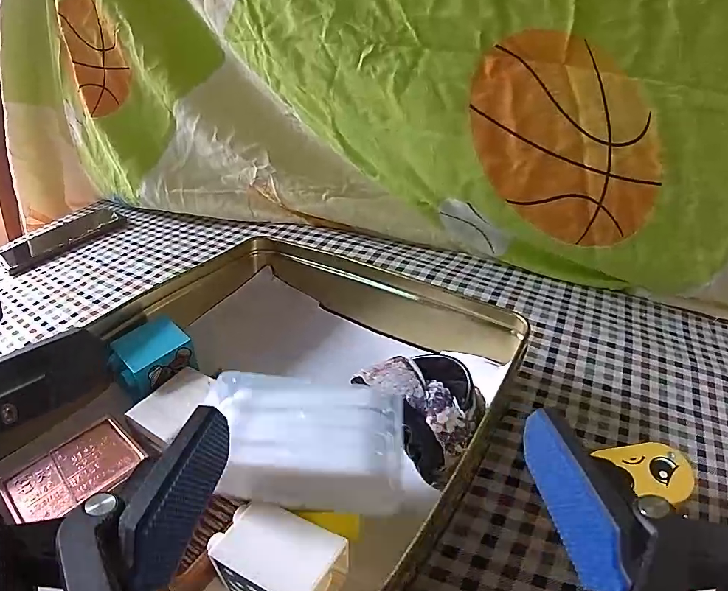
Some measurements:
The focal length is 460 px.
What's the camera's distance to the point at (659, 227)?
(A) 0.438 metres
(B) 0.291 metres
(B) 0.291 metres

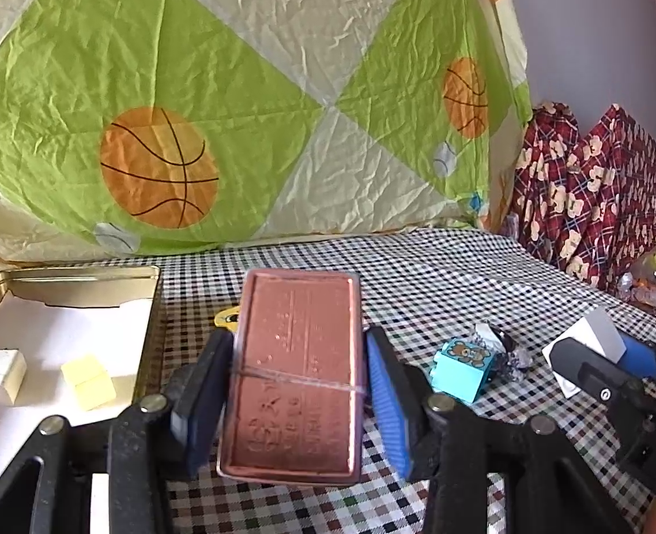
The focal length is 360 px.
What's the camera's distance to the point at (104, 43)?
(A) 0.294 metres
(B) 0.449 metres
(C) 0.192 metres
(A) 0.294 metres

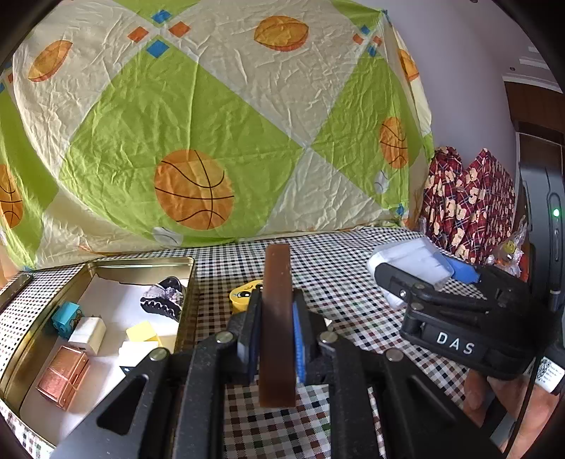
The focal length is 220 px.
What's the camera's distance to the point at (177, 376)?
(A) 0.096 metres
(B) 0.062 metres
(B) 0.062 metres

